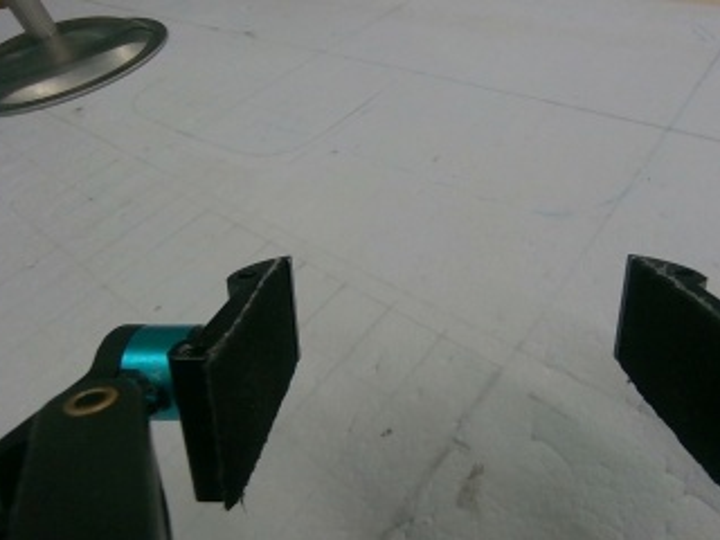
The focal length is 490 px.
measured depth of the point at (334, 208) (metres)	0.19
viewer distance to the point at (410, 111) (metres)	0.23
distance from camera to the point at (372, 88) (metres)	0.25
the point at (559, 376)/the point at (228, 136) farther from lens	point at (228, 136)
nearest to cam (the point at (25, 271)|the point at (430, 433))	point at (430, 433)
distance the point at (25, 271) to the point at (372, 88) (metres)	0.17
